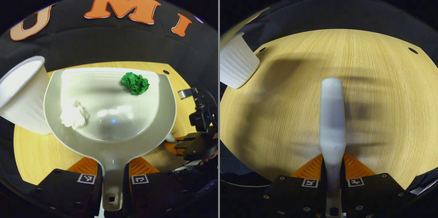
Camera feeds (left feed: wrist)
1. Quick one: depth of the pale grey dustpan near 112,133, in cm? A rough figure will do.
It's roughly 16 cm from the lens.
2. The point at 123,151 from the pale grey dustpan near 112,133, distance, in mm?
I'd say 44 mm.
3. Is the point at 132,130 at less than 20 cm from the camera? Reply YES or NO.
YES.
